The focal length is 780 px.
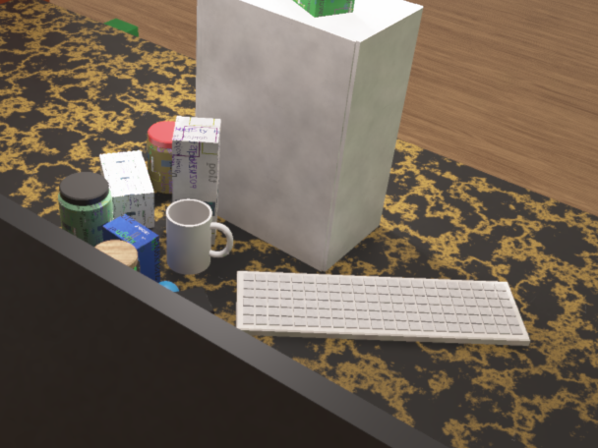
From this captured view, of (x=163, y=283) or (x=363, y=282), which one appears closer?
(x=163, y=283)

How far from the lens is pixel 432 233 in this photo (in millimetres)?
1373

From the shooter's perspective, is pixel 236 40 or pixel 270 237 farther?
pixel 270 237

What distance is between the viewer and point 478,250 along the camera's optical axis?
4.420 ft

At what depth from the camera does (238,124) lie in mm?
1220

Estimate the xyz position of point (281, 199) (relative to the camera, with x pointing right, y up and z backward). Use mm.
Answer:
(-28, 38, -1240)

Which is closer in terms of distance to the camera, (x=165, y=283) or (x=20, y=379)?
(x=20, y=379)

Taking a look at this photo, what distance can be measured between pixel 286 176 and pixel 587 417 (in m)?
0.547

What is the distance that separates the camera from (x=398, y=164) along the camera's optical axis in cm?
154.2

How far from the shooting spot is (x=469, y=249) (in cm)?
134.7

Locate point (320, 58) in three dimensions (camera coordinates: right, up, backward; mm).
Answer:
(29, 227, -1068)

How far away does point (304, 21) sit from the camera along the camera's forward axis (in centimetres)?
106.2

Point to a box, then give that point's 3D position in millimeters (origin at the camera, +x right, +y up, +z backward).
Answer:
(197, 162), at (-157, 95, -1190)

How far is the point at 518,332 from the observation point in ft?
3.835

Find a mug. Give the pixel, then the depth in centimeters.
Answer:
(192, 239), 118.2 centimeters

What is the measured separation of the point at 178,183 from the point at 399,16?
416 mm

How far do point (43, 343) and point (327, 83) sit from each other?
1.967 ft

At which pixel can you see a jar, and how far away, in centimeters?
(86,205), 115.9 centimeters

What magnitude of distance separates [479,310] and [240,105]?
0.483 metres

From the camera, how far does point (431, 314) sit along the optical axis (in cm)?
118.5
